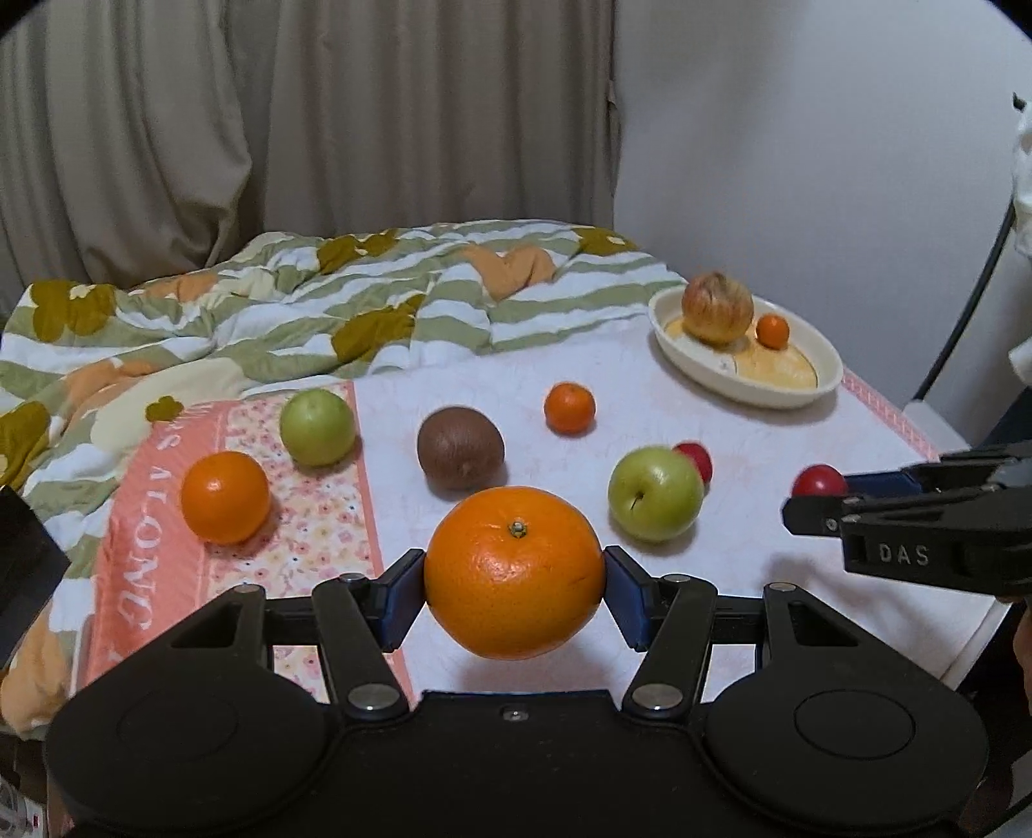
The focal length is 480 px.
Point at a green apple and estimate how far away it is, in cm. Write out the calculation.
Pixel: (657, 490)
Endpoints: (640, 539), (670, 448)
Apparent span = √((670 − 640)² + (539 − 448)²) = 96 px
True span ≈ 5.3 cm
Depth = focal length × true span / apparent span = 480 × 5.3 / 96 = 26.5 cm
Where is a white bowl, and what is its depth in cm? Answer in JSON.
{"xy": [711, 368], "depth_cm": 35.5}
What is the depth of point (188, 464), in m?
0.297
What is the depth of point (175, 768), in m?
0.038
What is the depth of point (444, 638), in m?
0.225
